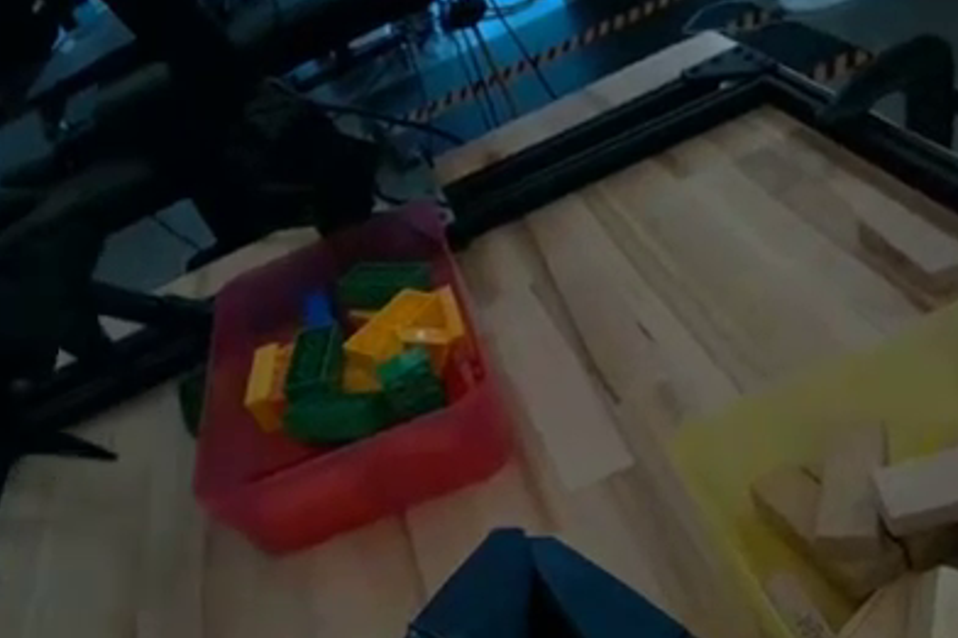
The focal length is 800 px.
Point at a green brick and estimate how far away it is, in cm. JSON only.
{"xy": [370, 284], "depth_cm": 57.3}
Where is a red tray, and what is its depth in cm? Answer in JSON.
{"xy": [289, 492], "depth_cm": 45.6}
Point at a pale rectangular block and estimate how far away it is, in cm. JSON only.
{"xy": [942, 622], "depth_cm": 28.9}
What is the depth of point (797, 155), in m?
0.59
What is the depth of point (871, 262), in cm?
48.5
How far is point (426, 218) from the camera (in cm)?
59.3
